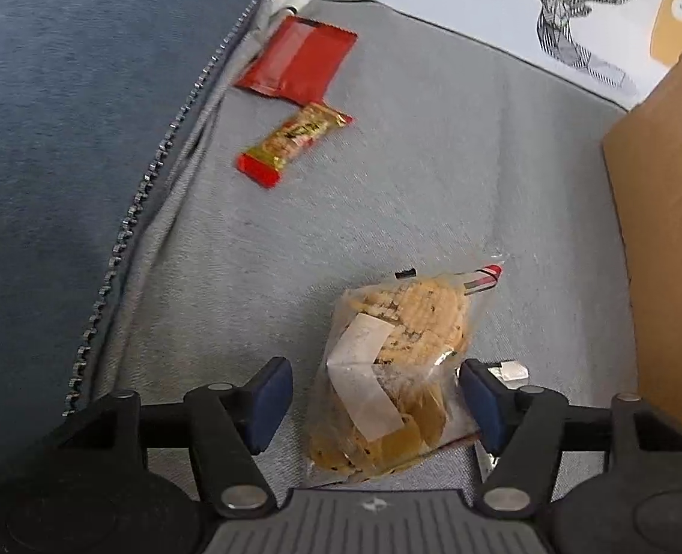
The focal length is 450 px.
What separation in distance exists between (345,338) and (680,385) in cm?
19.8

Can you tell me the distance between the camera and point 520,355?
21.6cm

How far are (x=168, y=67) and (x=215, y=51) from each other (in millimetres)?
65

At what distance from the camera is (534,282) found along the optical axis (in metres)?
0.235

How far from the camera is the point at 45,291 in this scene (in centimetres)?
11.2

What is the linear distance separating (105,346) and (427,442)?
13.2 cm

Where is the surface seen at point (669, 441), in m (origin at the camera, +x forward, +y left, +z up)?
(0.067, -0.065, -0.034)

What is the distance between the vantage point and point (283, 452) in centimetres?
17.2

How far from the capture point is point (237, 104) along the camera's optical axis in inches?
9.81

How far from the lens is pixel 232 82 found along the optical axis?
253mm

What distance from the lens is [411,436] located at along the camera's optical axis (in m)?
0.127

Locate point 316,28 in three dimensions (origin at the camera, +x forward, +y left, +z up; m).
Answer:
(0.282, 0.021, 0.175)

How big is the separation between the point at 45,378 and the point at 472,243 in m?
0.211

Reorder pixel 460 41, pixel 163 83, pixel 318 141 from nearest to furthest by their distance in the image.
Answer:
pixel 163 83
pixel 318 141
pixel 460 41

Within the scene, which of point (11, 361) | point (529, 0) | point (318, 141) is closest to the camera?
point (11, 361)

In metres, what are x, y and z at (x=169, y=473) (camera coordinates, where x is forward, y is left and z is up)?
(0.150, 0.067, -0.075)

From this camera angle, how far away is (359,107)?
0.869 ft

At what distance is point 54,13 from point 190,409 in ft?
0.366

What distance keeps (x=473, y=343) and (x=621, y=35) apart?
422 millimetres

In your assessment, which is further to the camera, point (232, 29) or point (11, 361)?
point (232, 29)

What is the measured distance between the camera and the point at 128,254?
17.6 centimetres

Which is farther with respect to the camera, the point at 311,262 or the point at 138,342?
the point at 311,262
